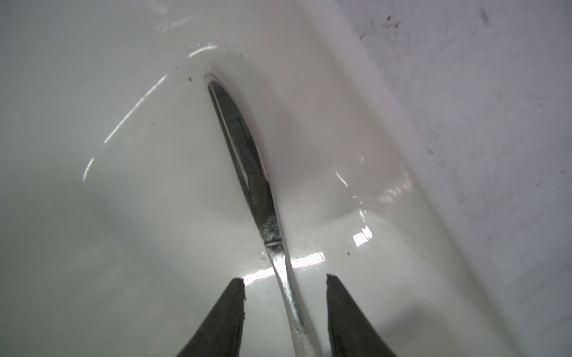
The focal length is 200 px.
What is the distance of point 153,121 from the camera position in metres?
0.11

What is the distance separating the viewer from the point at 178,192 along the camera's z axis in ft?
0.38

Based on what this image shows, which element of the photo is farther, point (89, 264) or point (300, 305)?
point (300, 305)

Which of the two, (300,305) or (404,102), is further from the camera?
(300,305)

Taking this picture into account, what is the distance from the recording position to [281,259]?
0.407 feet

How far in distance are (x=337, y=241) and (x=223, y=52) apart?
0.378 feet

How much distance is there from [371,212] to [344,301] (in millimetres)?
54

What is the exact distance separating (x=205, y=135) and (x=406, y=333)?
0.17 metres

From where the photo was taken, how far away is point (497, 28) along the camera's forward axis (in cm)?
9.7

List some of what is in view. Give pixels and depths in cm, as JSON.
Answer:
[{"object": "white tray", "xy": [92, 216], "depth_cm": 11.7}, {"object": "knife", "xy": [244, 148], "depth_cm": 10.7}]

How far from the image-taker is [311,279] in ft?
0.42

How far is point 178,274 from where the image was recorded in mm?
127

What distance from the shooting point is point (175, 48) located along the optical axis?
99mm

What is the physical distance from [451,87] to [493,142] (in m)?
0.04

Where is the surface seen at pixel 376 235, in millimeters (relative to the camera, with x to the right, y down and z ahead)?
(56, 35, 119)

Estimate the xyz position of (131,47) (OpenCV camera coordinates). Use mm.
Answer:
(-75, -58, 99)

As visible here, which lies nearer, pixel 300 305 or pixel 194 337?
pixel 194 337

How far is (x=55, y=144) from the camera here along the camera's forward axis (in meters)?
0.11
